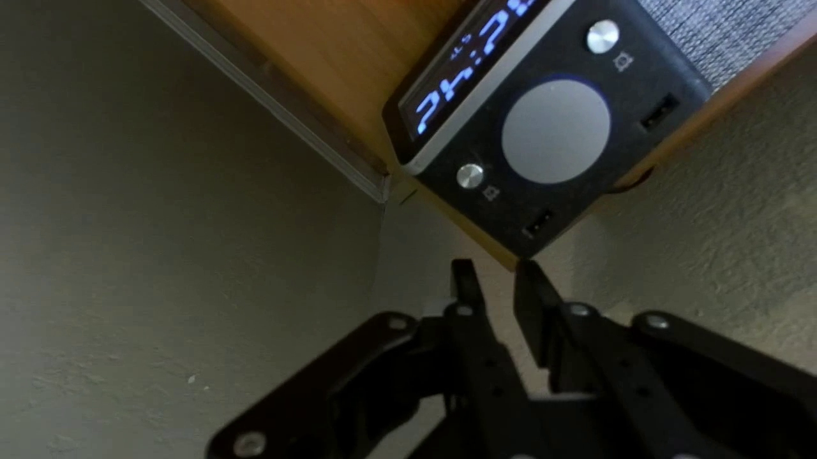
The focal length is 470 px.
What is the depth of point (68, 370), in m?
0.306
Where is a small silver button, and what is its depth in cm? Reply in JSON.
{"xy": [602, 34], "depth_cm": 15.7}
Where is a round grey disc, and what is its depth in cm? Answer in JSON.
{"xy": [557, 122], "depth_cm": 17.1}
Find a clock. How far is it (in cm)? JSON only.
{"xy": [551, 85], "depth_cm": 16.5}
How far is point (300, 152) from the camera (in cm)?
74.5
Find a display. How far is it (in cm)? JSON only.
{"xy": [486, 32], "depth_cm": 18.6}
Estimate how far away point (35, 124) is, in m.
0.396
